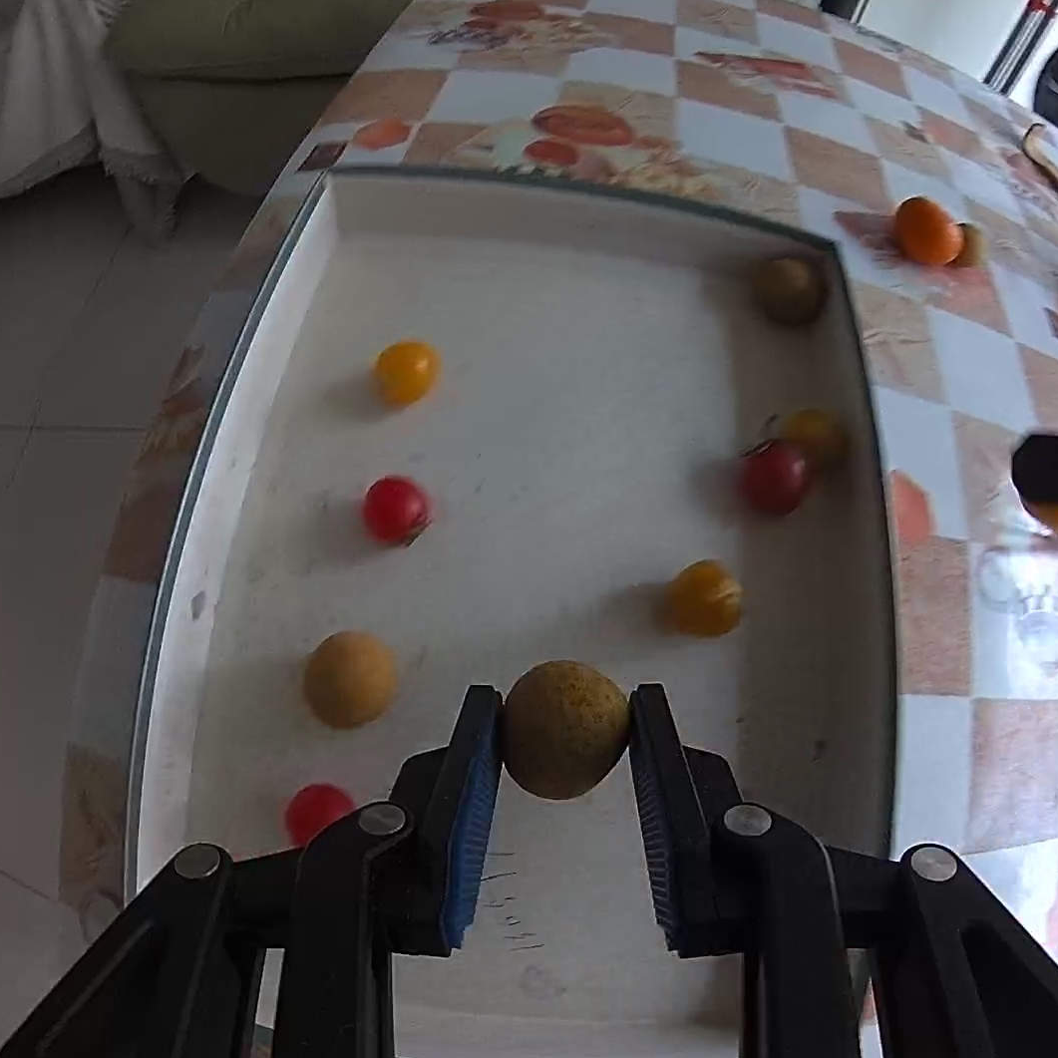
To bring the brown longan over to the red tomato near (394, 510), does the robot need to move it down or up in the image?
Up.
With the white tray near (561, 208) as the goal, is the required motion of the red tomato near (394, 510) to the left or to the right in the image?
Right.
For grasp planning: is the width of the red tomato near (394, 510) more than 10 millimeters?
Yep.
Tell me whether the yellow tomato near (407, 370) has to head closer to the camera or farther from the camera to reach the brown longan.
Closer.
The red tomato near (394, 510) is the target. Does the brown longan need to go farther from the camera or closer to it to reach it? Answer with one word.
Farther.
